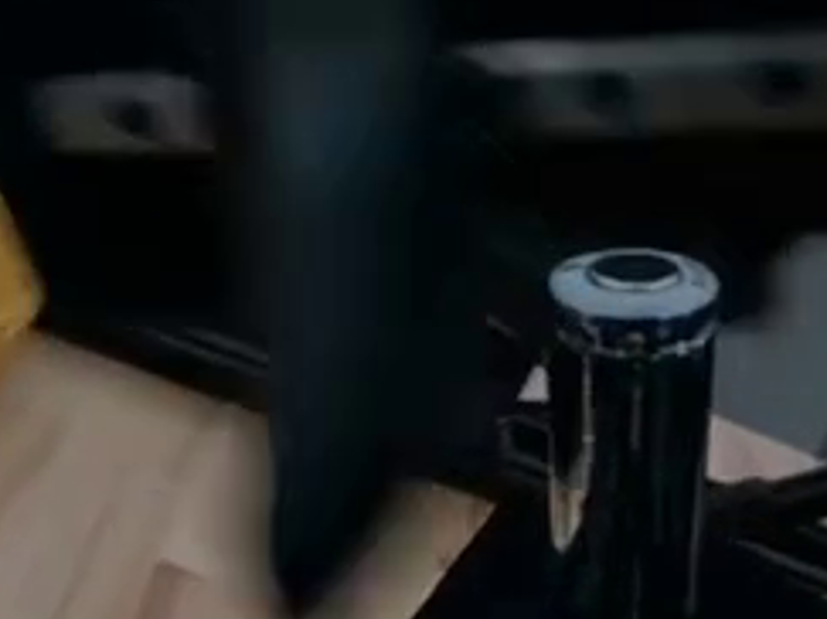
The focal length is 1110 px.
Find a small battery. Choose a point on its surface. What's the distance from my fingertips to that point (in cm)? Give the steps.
Where the fingertips would meet: at (595, 542), depth: about 11.0 cm
Small battery: at (634, 294), depth: about 7.3 cm
Forward = object depth - fingertip depth = 7.3 - 11.0 = -3.7 cm
Right of the fingertips: about -0.1 cm
Down from the fingertips: about -2.3 cm
Straight-line distance = sqrt(forward^2 + right^2 + down^2) = sqrt((-3.7)^2 + (-0.1)^2 + (-2.3)^2) = 4.4 cm
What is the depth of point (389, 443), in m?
0.08
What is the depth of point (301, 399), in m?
0.08
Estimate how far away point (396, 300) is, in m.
0.09
